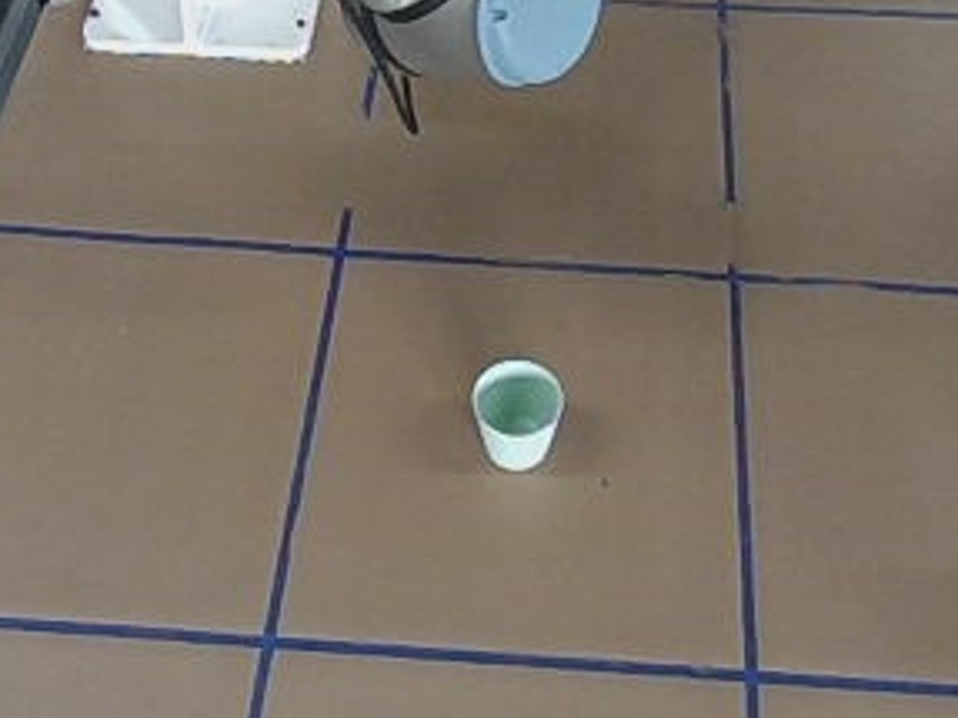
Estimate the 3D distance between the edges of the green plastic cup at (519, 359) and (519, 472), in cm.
10.2
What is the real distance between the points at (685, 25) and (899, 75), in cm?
25.0
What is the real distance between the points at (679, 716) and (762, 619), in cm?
11.1
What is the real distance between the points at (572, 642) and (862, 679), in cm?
23.7
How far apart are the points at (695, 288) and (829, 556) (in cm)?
29.8
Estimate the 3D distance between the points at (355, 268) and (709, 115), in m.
0.431
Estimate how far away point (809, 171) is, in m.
1.317
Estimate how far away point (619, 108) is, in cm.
136.9
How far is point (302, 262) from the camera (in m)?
1.246
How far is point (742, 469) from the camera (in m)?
1.117
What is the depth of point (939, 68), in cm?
140.4
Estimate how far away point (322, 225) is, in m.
1.271
